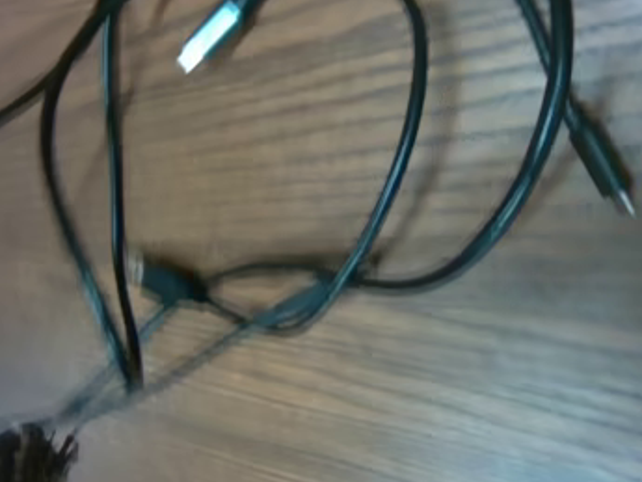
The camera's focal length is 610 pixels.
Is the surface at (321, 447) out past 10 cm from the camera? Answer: yes
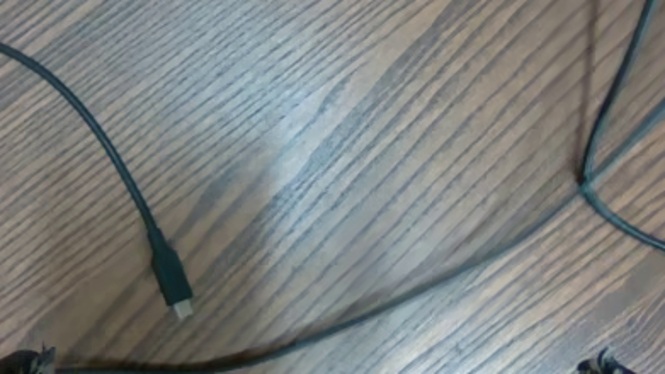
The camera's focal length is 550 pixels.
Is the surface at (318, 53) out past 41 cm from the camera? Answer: no
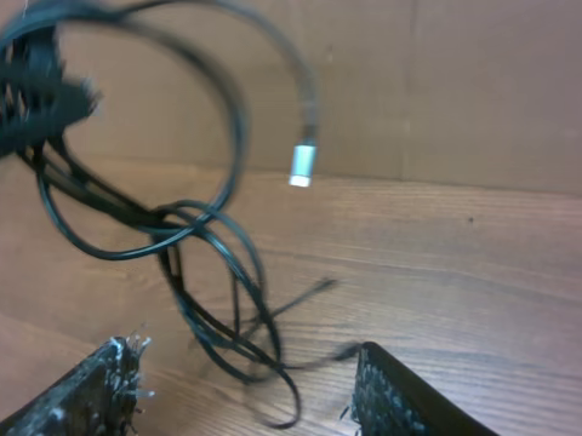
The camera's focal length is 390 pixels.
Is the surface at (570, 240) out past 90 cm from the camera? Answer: no
